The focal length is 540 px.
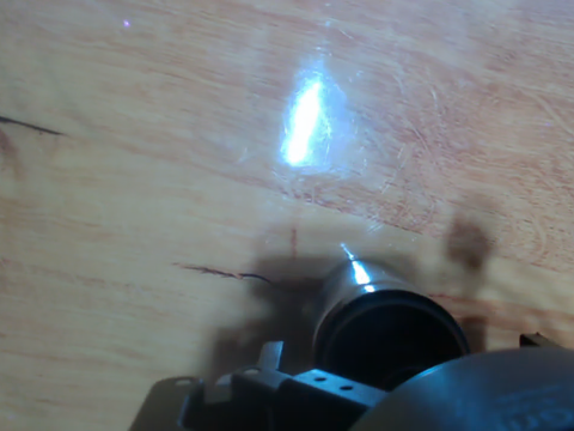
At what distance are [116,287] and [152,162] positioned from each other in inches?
3.13

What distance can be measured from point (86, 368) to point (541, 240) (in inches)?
11.36

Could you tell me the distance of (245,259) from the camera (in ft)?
1.088

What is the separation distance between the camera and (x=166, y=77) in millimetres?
327

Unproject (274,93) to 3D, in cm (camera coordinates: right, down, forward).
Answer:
(-0.7, -7.3, 32.6)

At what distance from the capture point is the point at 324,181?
328 millimetres

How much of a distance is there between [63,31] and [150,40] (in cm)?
5.1

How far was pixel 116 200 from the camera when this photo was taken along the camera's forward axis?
33.2cm

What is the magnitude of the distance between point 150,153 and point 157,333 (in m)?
0.109

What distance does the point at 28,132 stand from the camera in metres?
0.331

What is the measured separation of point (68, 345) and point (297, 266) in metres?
0.148

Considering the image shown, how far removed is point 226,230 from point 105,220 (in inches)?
2.87

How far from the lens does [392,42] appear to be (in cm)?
32.3

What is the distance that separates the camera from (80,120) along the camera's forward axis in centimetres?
33.0

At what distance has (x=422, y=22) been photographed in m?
0.322

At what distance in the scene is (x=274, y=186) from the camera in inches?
12.95

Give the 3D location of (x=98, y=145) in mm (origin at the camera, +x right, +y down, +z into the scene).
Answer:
(-113, -42, 330)

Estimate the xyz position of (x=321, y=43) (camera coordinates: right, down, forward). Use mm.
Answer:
(20, -103, 324)
